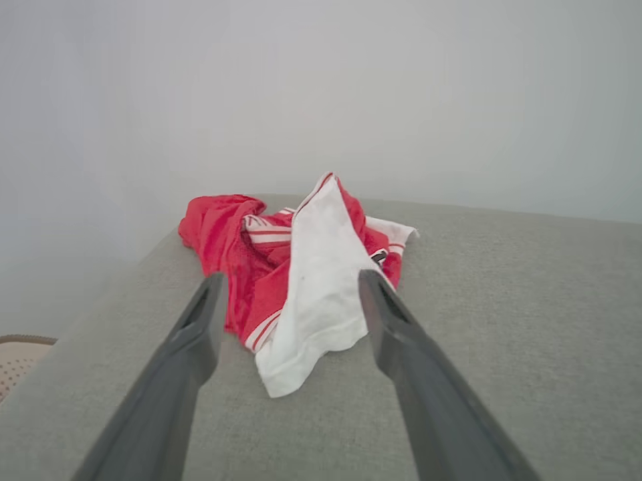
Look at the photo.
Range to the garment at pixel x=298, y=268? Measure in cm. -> 23.6
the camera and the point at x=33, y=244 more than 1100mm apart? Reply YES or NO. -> NO
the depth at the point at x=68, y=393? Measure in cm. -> 23.7
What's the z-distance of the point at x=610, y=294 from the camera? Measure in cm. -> 31.0
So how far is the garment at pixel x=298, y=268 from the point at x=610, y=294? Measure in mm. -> 286
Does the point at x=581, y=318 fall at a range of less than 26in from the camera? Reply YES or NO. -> YES
